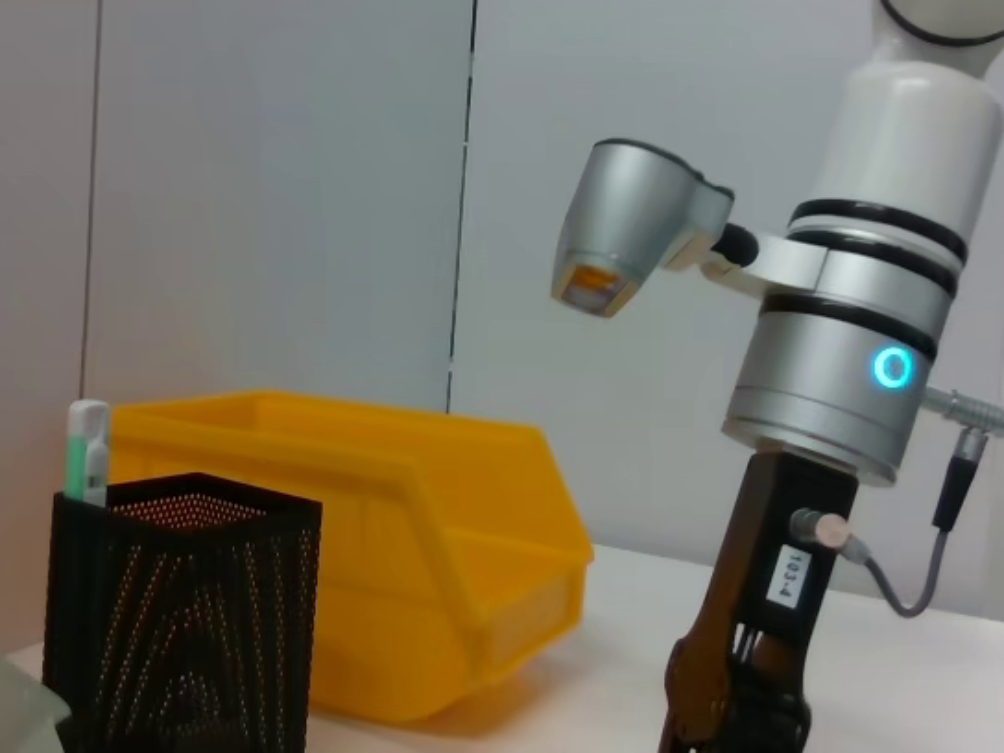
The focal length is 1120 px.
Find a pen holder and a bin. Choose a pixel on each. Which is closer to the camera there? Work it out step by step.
Pen holder: at (178, 624), depth ≈ 37.7 cm
Bin: at (390, 569), depth ≈ 47.6 cm
Comparison: 37.7 < 47.6
Closer to the camera: pen holder
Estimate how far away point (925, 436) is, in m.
0.77
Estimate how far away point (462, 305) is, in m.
0.92
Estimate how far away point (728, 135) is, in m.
0.82
